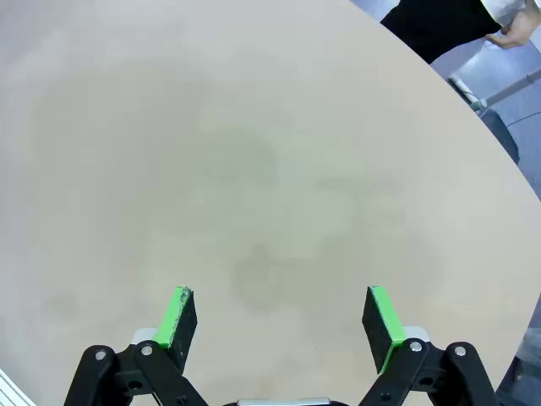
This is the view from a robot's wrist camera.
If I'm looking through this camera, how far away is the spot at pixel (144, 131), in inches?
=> 9.8 inches.
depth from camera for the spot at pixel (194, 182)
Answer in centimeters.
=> 25.2 centimeters from the camera.
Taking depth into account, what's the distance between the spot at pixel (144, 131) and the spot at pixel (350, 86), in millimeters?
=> Straight line: 206 millimeters.
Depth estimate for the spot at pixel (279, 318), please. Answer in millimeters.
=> It's about 251 millimeters away.
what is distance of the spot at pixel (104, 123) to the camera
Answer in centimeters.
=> Approximately 24.4 centimeters.
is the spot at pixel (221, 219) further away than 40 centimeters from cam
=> no
